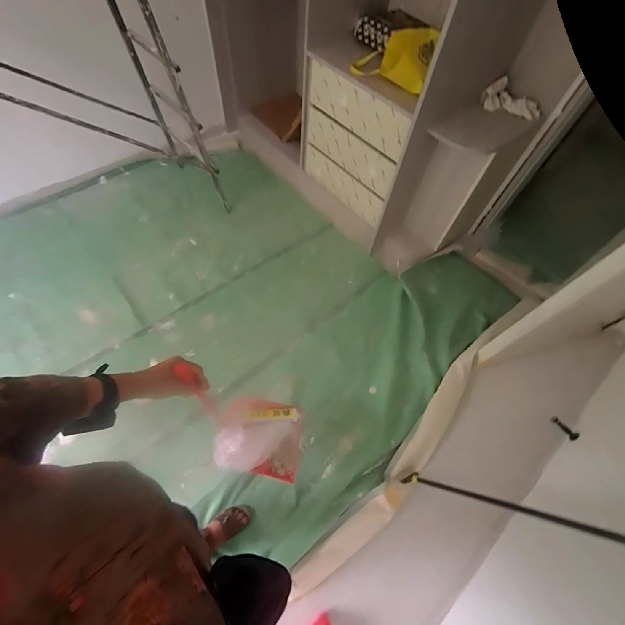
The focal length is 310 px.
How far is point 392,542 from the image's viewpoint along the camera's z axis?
110.3 centimetres

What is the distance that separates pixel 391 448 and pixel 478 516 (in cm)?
35.5

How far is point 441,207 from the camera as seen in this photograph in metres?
1.527

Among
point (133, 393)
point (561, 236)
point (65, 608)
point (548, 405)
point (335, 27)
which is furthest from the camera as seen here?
point (561, 236)

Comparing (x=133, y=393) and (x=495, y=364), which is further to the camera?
(x=495, y=364)

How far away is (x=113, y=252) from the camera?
1.718 m

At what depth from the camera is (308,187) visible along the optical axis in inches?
76.55

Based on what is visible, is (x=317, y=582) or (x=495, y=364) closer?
(x=317, y=582)

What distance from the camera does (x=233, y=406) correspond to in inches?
52.62

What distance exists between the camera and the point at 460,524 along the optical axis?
1.095 metres

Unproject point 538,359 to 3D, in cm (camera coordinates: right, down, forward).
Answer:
(105.7, 21.8, 144.5)

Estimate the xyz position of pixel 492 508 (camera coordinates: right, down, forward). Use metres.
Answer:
(0.646, 0.707, 1.110)

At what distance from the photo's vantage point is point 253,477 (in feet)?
3.986

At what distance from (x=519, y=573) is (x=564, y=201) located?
2.232 metres

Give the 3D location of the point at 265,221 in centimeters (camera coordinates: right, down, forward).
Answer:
(-28.4, -55.6, 188.3)

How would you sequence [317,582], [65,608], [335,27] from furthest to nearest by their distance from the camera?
[335,27], [317,582], [65,608]

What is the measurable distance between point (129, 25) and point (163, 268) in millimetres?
1031

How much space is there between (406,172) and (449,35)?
57.4 cm

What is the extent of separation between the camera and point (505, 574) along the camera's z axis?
93.4 centimetres

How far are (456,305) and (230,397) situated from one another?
1228 millimetres

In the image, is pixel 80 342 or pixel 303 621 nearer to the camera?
pixel 303 621

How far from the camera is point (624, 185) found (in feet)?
6.127

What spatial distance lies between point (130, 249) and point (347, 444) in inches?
61.15
